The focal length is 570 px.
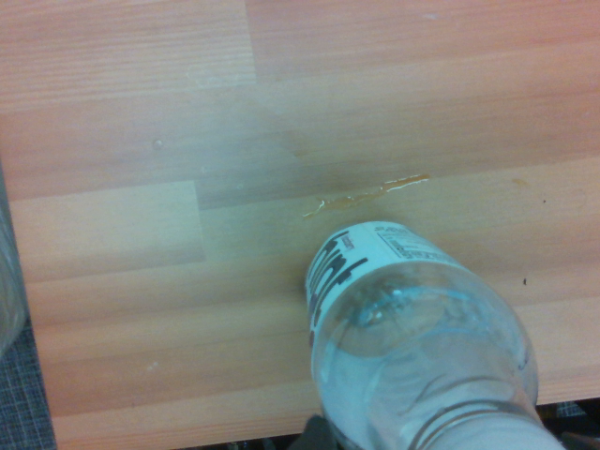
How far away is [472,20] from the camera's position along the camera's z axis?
0.923ft

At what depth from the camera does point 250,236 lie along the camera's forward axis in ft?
0.96

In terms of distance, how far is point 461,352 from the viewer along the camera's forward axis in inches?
5.62

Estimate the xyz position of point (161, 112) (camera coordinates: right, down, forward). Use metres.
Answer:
(-0.069, -0.053, 0.283)

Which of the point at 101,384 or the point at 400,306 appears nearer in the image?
the point at 400,306

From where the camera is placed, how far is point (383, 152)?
0.945 feet

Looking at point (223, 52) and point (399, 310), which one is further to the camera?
point (223, 52)

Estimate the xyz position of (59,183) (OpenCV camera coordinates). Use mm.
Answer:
(-120, -18, 285)

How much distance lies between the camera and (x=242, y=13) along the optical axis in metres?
0.28

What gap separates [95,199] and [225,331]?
3.71 inches

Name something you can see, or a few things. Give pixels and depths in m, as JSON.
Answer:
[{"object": "bottle", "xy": [413, 356], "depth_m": 0.145}]

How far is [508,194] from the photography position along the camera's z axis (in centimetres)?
29.2

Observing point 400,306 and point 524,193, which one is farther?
point 524,193

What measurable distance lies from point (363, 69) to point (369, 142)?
3.6 cm

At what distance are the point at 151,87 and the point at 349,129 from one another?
0.10 metres

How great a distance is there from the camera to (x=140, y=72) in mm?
280

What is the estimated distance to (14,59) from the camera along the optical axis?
0.910 feet
